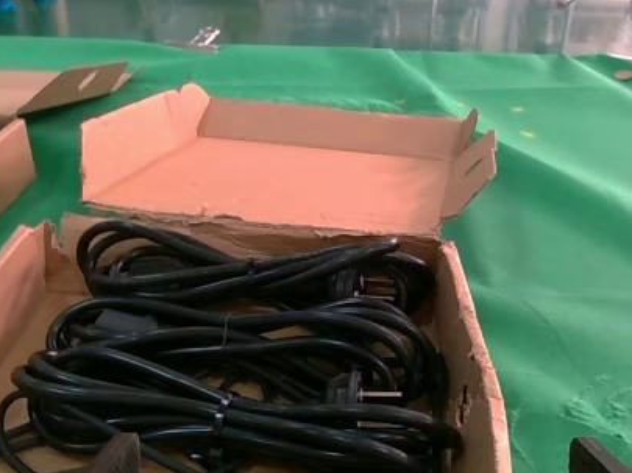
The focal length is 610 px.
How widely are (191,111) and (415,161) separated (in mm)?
199

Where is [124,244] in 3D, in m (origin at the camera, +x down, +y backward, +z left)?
(0.004, -0.364, 0.113)

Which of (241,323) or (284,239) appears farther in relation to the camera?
(284,239)

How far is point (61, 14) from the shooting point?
3.171 m

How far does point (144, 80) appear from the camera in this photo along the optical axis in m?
0.646

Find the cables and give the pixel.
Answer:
(241, 370)

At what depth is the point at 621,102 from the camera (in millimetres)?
578

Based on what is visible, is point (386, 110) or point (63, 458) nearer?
point (63, 458)

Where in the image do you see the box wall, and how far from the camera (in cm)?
(473, 417), 24.6 cm

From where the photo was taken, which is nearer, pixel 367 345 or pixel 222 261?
pixel 367 345

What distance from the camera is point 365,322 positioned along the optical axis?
0.285m

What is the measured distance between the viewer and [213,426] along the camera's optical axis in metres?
0.267

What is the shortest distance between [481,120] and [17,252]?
399 mm

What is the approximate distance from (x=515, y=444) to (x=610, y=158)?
0.992ft

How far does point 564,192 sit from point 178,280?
287mm

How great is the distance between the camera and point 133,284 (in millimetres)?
329

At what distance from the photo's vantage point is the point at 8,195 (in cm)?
44.8

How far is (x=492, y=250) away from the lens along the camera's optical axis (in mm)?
396

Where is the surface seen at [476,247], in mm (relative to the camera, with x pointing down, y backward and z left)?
(7, -400, -106)
